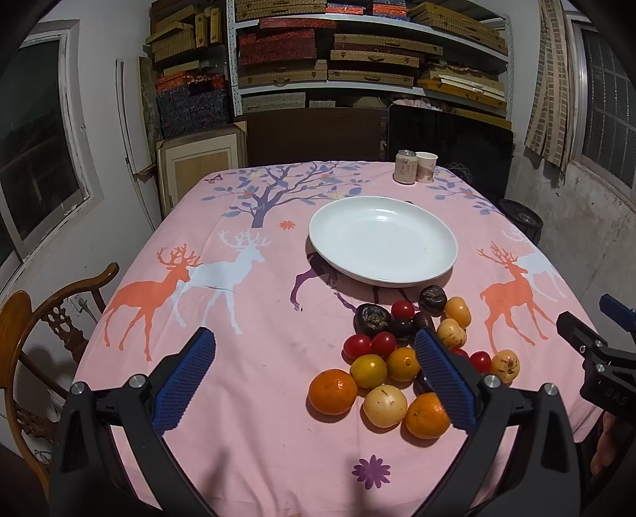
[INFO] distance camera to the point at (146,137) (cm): 120.7
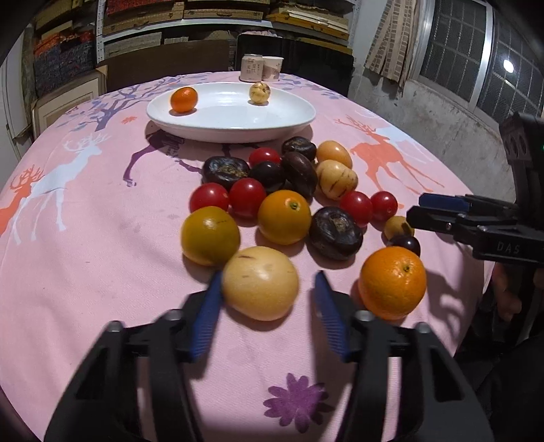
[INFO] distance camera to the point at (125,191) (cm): 16.5
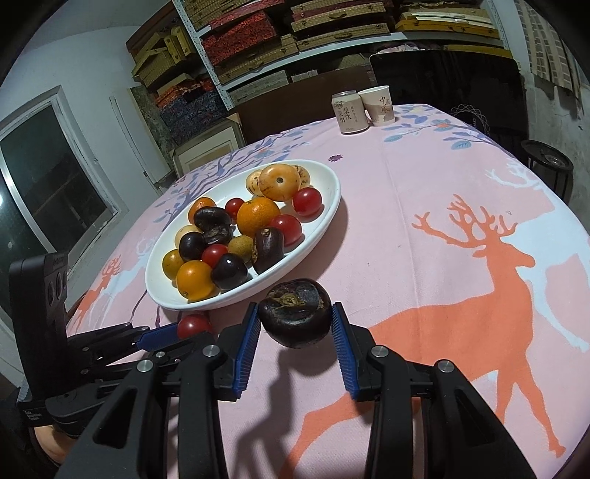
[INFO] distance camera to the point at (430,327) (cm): 11.9
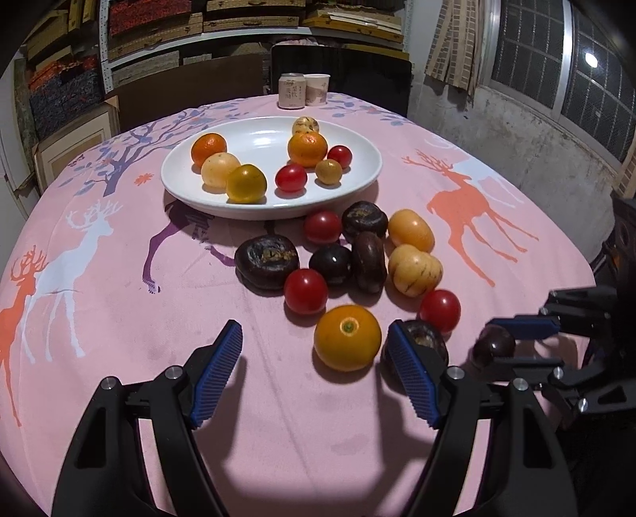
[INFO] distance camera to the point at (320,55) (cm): 208.5
